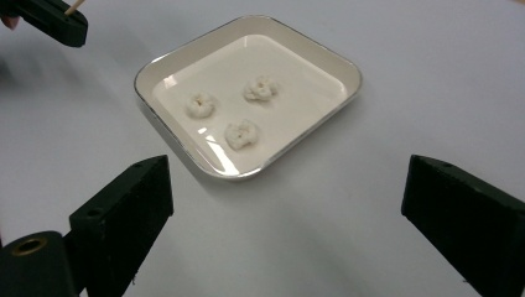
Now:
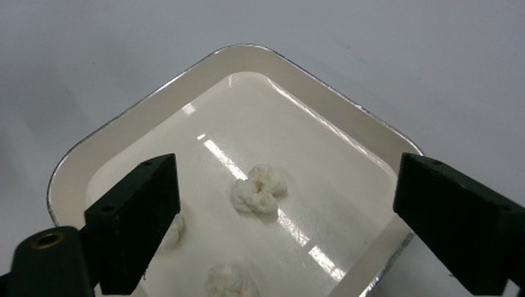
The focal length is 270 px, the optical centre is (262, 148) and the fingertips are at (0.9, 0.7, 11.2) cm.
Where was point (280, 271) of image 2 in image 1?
[270, 127]
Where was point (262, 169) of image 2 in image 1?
[263, 76]
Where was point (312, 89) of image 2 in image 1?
[295, 41]
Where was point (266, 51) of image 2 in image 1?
[269, 20]
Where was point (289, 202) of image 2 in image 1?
[278, 97]
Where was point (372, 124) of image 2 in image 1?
[330, 56]
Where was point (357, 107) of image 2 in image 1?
[321, 47]
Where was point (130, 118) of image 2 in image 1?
[178, 54]
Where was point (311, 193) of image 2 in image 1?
[292, 93]
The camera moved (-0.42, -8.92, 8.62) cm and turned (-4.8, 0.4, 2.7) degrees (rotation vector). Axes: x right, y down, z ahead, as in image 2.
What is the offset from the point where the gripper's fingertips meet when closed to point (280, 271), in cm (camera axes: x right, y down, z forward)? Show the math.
In image 1: (270, 127)
Lens distortion: small
With the camera's turn undone = (270, 127) rotated by (4.8, -0.4, -2.7) degrees = (267, 104)
Shift in y = 104 - 271 = -167 px
Pixels from centre = 104 - 148 = -44 px
Depth = (focal length · move down - pixels from centre · move ahead) / shift = (270 · (-8.92) - (-44) · 8.62) / (-167) = (-2408.4 - (-379.28)) / (-167) = -2029.12 / (-167) = 12.2 cm
Right of the camera = (x - centre x) · depth / focal length = (280 - 262) · 12.2 / 270 = 0.8 cm
Down from the camera = (y - centre y) · depth / focal length = (271 - 148) · 12.2 / 270 = 5.6 cm
Offset = (right, down, depth) - fingertips = (0.8, 5.6, 12.2) - (0.9, 0.7, 11.2) = (-0.1, 4.9, 1.0) cm
Between the fingers? no
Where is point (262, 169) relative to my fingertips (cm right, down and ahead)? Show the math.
In image 1: (263, 76)
Lens distortion: small
With the camera's turn undone = (263, 76) rotated by (4.8, -0.4, -2.7) degrees = (257, 51)
Shift in y = 51 - 169 = -118 px
Pixels from centre = 51 - 148 = -97 px
Depth = (focal length · move down - pixels from centre · move ahead) / shift = (270 · (-8.92) - (-97) · 8.62) / (-118) = (-2408.4 - (-836.14)) / (-118) = -1572.26 / (-118) = 13.3 cm
Right of the camera = (x - centre x) · depth / focal length = (262 - 262) · 13.3 / 270 = 0.0 cm
Down from the camera = (y - centre y) · depth / focal length = (169 - 148) · 13.3 / 270 = 1.0 cm
Offset = (right, down, depth) - fingertips = (0.0, 1.0, 13.3) - (0.9, 0.7, 11.2) = (-0.9, 0.3, 2.1) cm
Between the fingers? no
